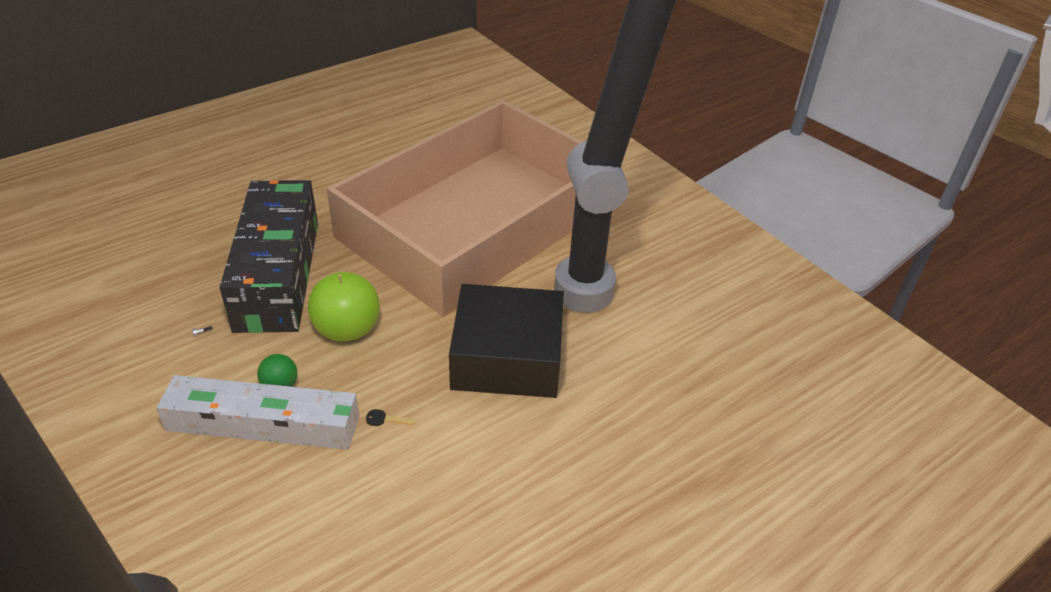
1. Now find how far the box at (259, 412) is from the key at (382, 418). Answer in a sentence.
In the real scene, the key at (382, 418) and the box at (259, 412) are separated by 118 mm, point to point.
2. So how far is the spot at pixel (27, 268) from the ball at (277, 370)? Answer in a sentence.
A straight line from the spot at pixel (27, 268) to the ball at (277, 370) would be 383 mm long.
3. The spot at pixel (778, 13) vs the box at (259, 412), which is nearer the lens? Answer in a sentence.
Of the box at (259, 412) and the spot at pixel (778, 13), the one nearer the lens is the box at (259, 412).
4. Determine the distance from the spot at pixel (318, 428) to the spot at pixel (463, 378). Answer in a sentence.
The spot at pixel (318, 428) and the spot at pixel (463, 378) are 153 mm apart.
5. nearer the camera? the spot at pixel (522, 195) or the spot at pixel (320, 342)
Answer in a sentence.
In the comparison between the spot at pixel (522, 195) and the spot at pixel (320, 342), the closer to the camera is the spot at pixel (320, 342).
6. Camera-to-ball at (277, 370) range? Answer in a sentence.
In camera coordinates, the ball at (277, 370) has a depth of 855 mm.
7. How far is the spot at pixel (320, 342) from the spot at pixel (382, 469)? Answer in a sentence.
The actual distance between the spot at pixel (320, 342) and the spot at pixel (382, 469) is close to 187 mm.
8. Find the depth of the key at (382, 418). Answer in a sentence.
The camera sees the key at (382, 418) at a depth of 857 mm.
